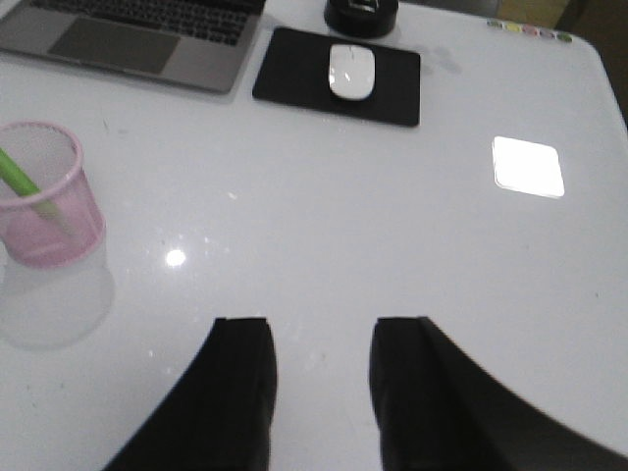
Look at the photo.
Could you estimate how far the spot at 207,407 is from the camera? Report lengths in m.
0.081
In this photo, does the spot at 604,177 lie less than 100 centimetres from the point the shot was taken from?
yep
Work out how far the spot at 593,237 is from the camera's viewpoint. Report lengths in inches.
20.4
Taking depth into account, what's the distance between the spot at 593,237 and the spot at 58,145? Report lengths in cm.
52.7
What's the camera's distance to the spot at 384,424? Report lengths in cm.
9.2
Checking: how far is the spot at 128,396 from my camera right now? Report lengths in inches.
14.4
